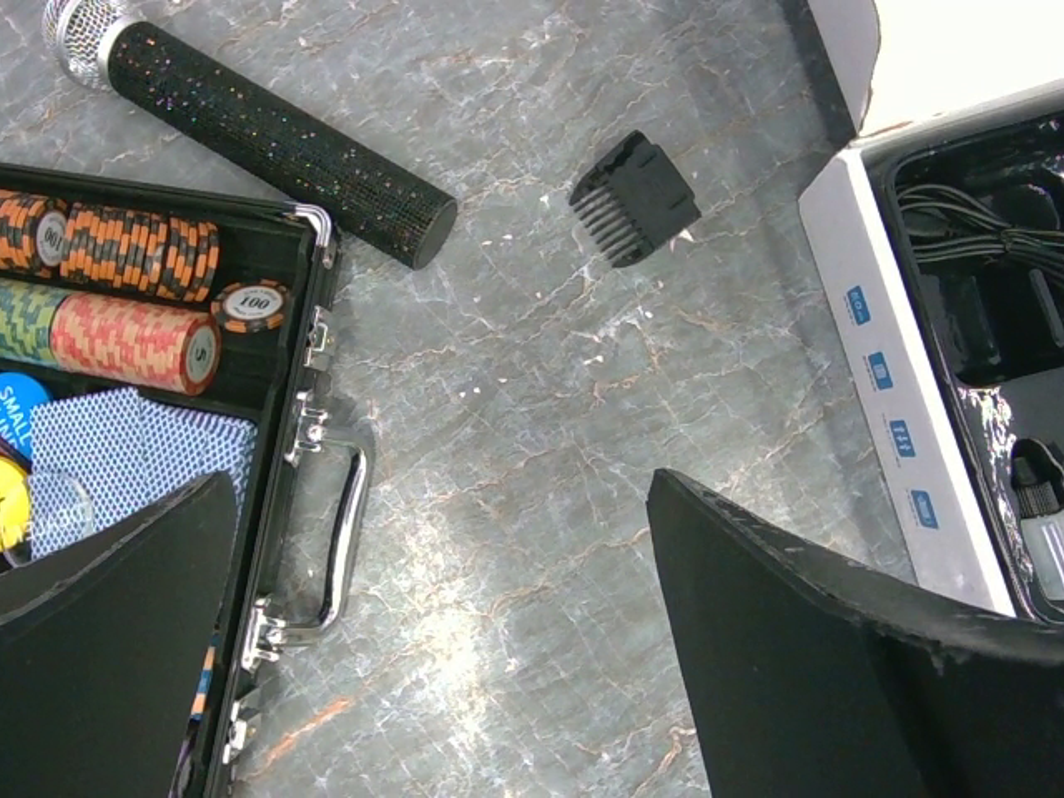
Camera distance of the poker chip @ x=250, y=306?
A: 34.4cm B: 67.3cm
A
Is the width of the square-set comb @ x=632, y=198 above 3cm?
A: Yes B: No
A
How far is it from the black microphone @ x=118, y=54 over to the poker chip @ x=250, y=306?
A: 29.0cm B: 14.0cm
B
